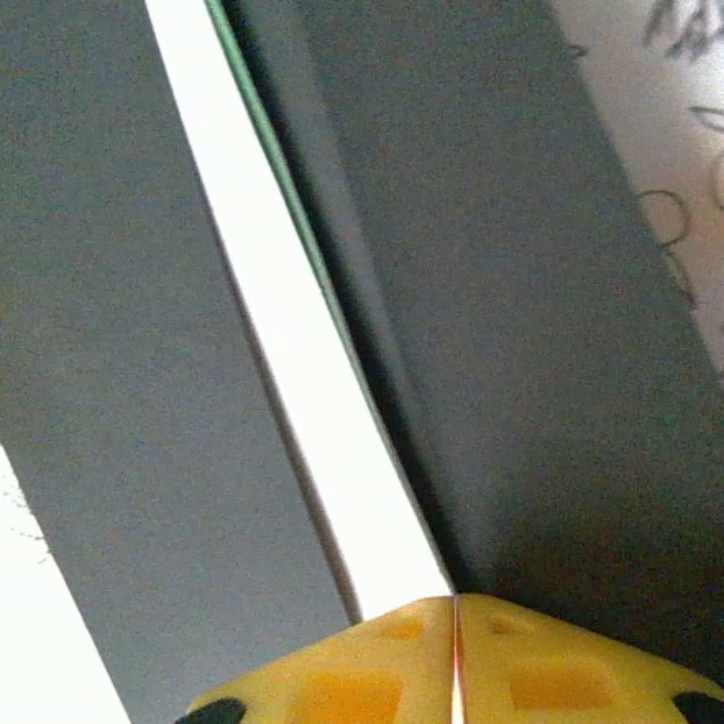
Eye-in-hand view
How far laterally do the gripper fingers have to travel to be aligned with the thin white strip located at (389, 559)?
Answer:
The left/right displacement of the thin white strip located at (389, 559) relative to the tool tip is 1 cm left.
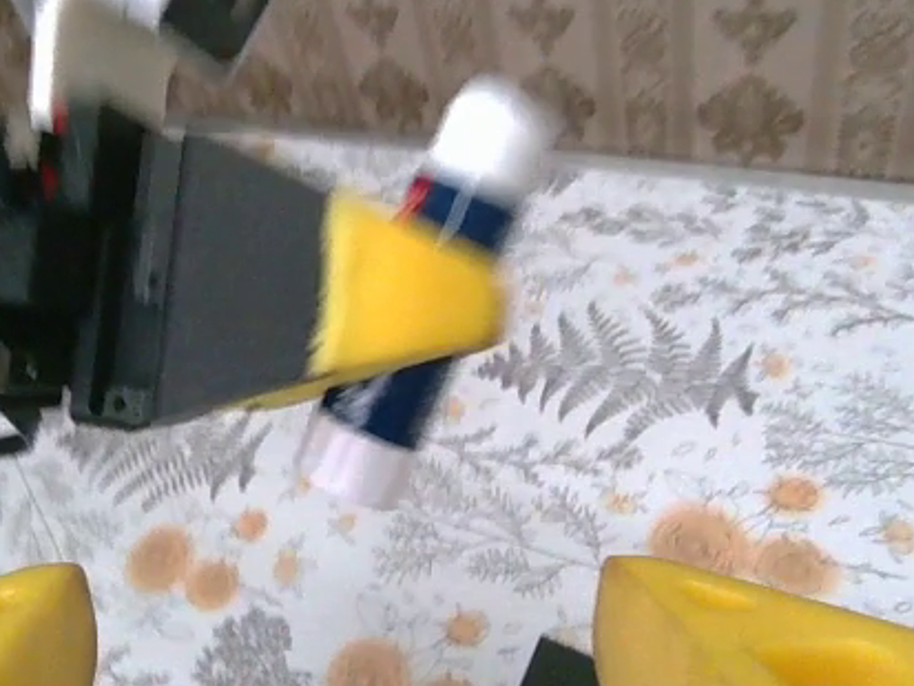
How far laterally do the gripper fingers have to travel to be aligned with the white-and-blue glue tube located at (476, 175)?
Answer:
The left/right displacement of the white-and-blue glue tube located at (476, 175) relative to the tool tip is 3 cm right.
